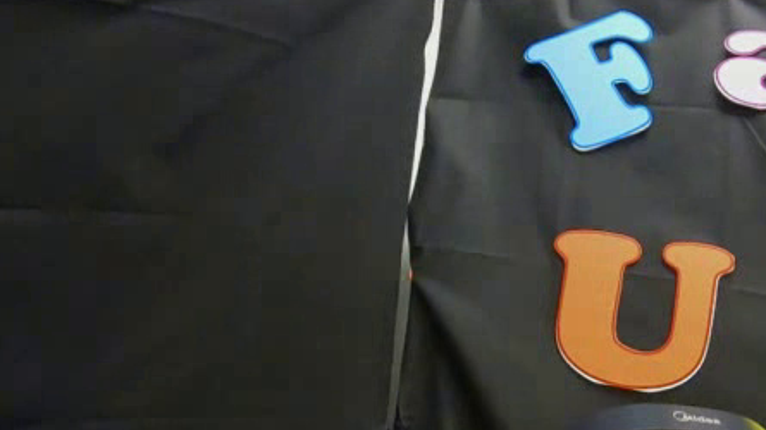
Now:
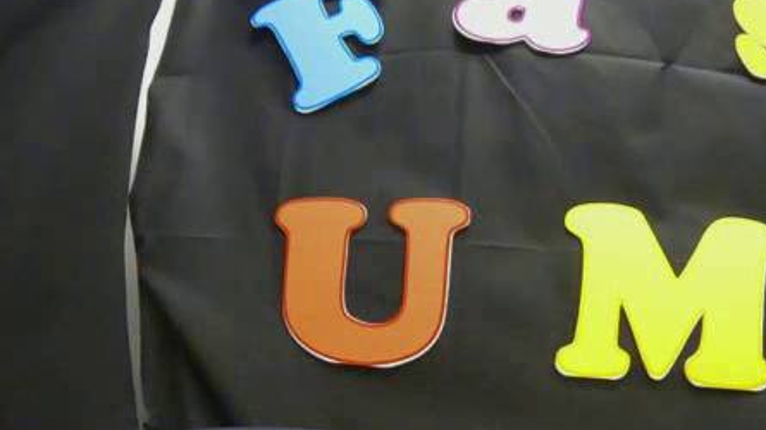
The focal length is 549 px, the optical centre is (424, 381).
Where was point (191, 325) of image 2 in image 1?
[463, 335]
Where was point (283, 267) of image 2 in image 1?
[559, 291]
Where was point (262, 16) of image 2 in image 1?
[535, 52]
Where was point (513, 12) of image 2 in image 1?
[765, 80]
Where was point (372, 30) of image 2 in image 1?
[642, 81]
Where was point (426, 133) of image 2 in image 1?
[694, 183]
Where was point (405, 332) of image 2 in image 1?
[669, 362]
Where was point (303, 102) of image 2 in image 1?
[580, 140]
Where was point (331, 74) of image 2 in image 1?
[605, 118]
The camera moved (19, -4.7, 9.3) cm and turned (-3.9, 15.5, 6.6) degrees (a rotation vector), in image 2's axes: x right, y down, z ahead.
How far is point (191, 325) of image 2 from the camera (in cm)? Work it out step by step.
Same point in image 1: (463, 335)
Lens distortion: too large to triangulate
Depth ≈ 89.1 cm
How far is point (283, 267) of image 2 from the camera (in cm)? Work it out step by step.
Same point in image 1: (559, 291)
Lens distortion: too large to triangulate
Depth ≈ 87.5 cm
